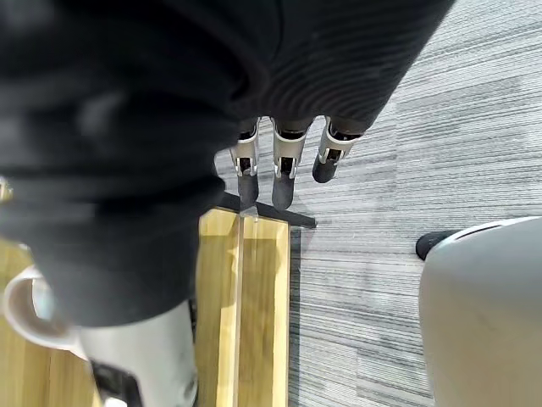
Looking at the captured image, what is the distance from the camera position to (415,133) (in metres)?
0.52

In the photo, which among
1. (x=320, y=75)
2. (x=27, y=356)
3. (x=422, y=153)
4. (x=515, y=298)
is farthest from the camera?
(x=422, y=153)

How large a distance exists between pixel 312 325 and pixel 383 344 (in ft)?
0.52

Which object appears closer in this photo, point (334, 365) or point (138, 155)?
point (138, 155)

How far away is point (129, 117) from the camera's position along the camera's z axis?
1.44 inches

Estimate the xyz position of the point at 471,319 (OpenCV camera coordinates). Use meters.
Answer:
(0.117, 0.060, 0.142)

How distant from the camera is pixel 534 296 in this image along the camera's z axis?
119 millimetres

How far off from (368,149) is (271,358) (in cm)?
50.9

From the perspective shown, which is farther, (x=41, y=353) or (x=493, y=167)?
(x=493, y=167)

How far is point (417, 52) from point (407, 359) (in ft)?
1.96

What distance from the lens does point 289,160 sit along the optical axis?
0.500 feet

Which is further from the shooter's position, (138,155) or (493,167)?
(493,167)

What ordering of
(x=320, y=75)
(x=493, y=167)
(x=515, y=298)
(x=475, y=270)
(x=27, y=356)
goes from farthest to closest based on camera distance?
(x=493, y=167) → (x=27, y=356) → (x=475, y=270) → (x=515, y=298) → (x=320, y=75)

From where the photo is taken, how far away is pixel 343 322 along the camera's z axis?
57.5cm

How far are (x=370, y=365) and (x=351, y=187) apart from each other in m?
0.38

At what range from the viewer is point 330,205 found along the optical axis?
24.19 inches

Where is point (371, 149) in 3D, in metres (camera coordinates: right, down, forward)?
(0.243, -0.141, 0.571)

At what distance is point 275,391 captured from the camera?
1.787 ft

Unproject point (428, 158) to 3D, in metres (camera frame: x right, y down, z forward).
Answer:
(0.330, -0.107, 0.508)

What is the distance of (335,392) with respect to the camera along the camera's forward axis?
570 millimetres

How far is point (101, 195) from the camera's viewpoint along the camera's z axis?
41 millimetres

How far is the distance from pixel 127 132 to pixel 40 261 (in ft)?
0.09

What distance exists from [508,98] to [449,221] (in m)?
0.24
